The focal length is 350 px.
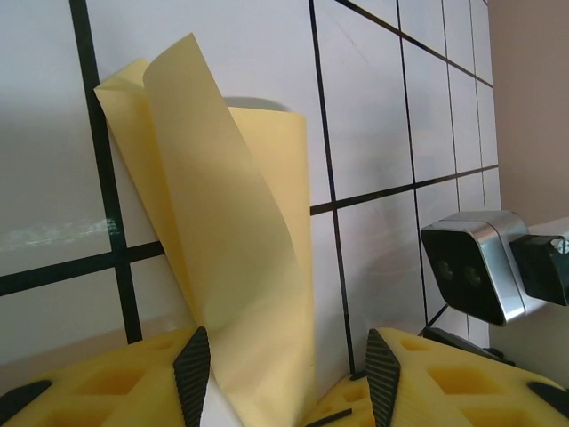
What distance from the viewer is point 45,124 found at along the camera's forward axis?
0.08 metres

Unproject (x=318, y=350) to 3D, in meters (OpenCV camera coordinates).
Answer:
(0.016, 0.058, 0.152)

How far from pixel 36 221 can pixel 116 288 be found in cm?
2.4

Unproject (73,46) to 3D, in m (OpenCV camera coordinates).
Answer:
(-0.050, -0.040, 0.083)

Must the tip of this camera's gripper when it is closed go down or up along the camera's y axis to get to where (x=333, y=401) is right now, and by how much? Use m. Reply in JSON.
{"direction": "down", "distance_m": 0.044}

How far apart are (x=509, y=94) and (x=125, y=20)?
0.54 metres

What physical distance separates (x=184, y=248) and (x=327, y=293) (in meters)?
0.08

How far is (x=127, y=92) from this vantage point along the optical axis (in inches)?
3.62

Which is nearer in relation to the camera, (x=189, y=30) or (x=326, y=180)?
(x=189, y=30)

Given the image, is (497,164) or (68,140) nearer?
(68,140)

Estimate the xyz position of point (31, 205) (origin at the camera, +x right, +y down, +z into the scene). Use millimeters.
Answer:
(-55, -2, 76)

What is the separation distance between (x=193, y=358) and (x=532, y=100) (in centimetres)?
56.1

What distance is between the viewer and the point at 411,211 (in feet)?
0.76

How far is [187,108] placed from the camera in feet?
0.29

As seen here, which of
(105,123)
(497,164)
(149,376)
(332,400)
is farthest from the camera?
(497,164)

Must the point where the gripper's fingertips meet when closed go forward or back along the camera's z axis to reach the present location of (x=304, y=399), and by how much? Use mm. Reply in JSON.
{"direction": "forward", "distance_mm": 45}

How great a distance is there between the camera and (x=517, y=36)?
0.47 m

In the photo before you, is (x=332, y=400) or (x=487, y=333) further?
(x=487, y=333)

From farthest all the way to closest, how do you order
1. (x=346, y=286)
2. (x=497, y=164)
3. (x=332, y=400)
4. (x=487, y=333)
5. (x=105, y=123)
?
1. (x=497, y=164)
2. (x=487, y=333)
3. (x=346, y=286)
4. (x=332, y=400)
5. (x=105, y=123)

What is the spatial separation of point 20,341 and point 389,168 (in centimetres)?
18.9

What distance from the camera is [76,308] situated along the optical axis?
0.08m

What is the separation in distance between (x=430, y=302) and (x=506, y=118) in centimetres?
36.8

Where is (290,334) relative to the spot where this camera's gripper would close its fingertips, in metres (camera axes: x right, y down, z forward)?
(0.001, 0.009, 0.034)

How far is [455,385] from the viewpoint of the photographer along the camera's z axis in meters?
0.07

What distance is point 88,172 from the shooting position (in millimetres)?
85

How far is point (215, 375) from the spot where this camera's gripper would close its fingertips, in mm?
29

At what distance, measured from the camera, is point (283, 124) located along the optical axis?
0.430 ft
